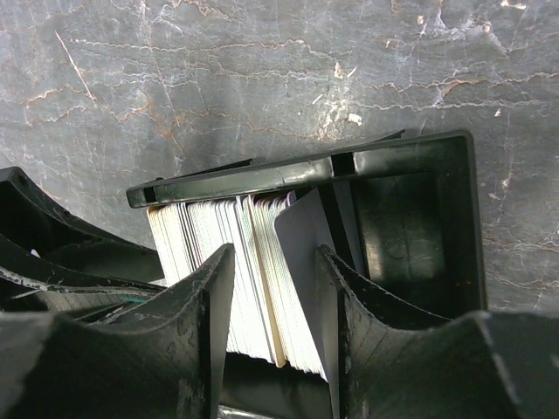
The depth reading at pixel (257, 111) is 20.3 cm.
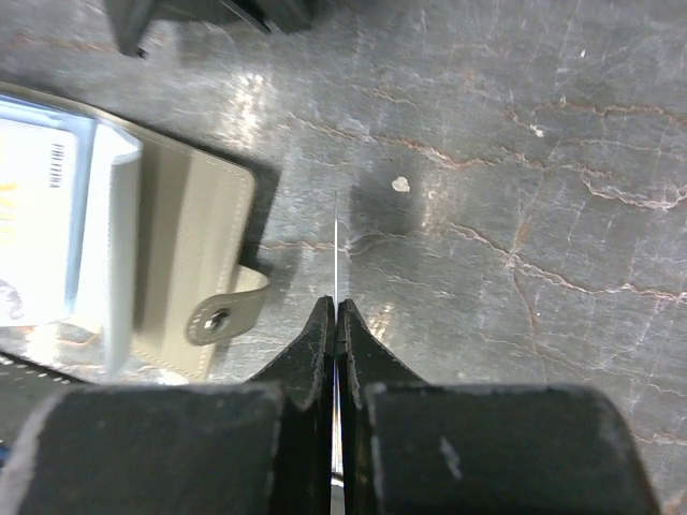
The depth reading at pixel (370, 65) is 16.0 cm.
